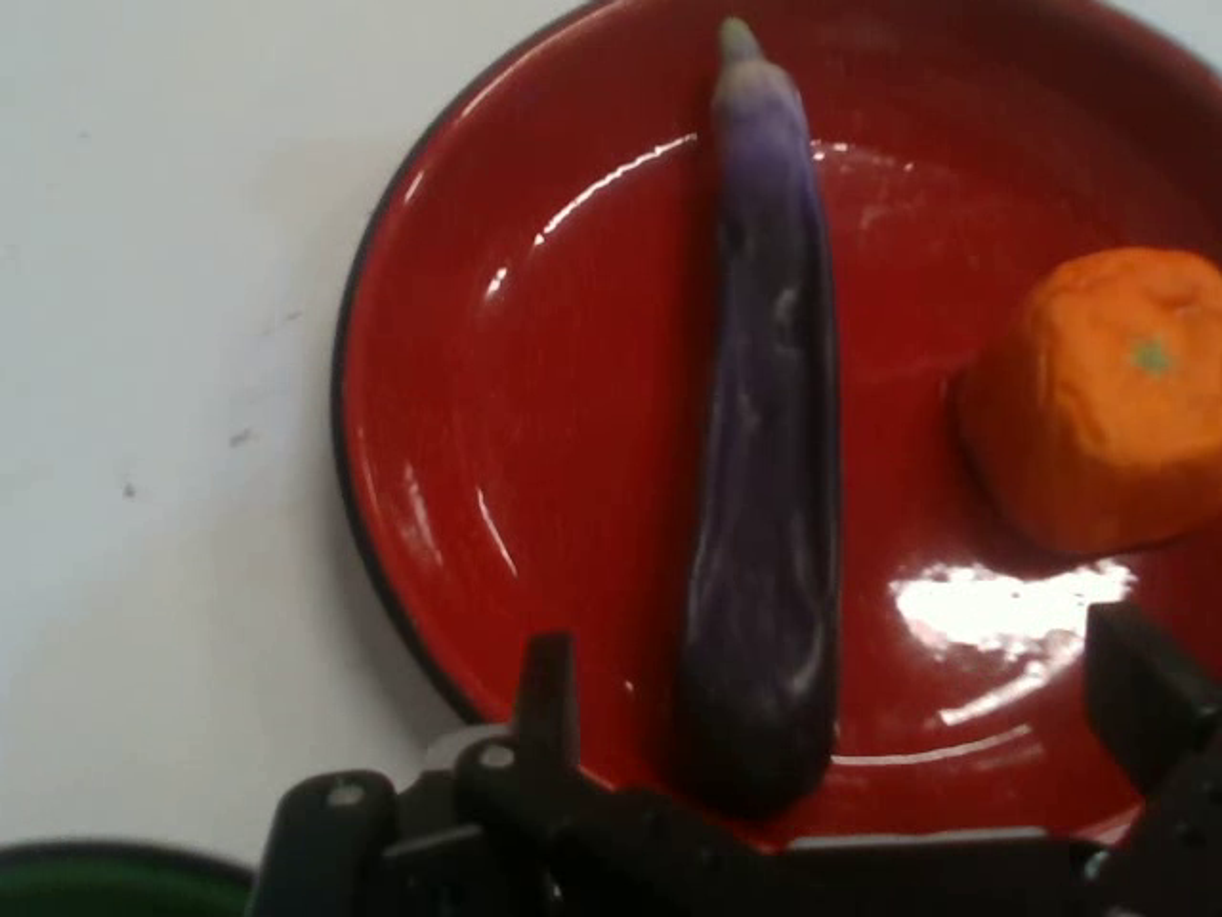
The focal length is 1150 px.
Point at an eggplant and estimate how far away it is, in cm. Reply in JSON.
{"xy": [760, 616], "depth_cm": 24.4}
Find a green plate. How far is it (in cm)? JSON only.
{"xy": [48, 879], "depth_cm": 23.0}
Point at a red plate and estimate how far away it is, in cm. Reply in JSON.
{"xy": [524, 352], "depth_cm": 30.4}
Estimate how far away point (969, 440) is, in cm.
28.4
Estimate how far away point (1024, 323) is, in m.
0.26
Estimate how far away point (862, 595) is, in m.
0.28
